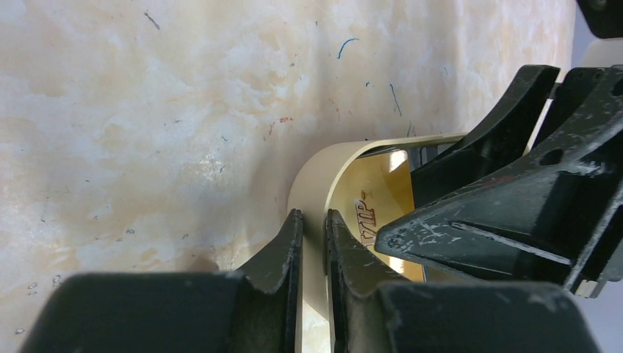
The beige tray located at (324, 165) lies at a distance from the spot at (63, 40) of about 11.1 centimeters.
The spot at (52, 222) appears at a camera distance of 11.3 centimeters.
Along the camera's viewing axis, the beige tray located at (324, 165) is 15.4 centimeters out.
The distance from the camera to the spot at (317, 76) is 17.7 centimeters.
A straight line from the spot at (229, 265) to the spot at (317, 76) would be 11.1 centimeters long.
